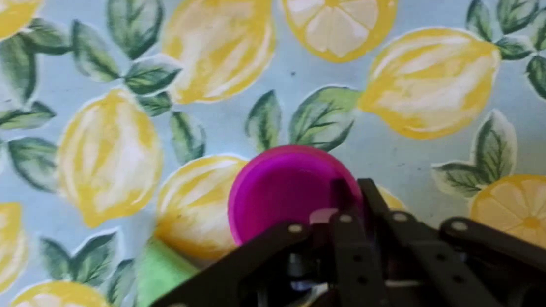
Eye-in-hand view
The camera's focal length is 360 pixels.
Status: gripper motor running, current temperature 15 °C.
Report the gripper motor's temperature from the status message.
The gripper motor's temperature is 15 °C.
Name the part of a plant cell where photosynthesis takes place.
The chloroplast
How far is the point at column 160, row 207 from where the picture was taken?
About 24.2 cm
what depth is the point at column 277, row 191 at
About 17.4 cm
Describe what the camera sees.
A bright pink, round, hollow object that looks like a cup or bowl is near the middle, partly hidden by a dark gripper. It is on a light blue surface printed with yellow lemons and green leaves. Something green is also partly visible at the bottom, to the left of the gripper.
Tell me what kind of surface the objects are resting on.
They are on a light blue covering patterned with lemons and leaves.
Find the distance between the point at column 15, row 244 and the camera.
About 25.1 cm
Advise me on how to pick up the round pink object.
Grip it gently by the rim or sides so that it doesn't get squashed or tip over.
